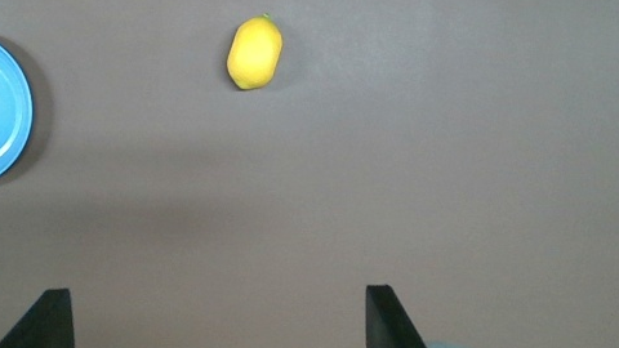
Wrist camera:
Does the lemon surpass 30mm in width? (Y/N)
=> Y.
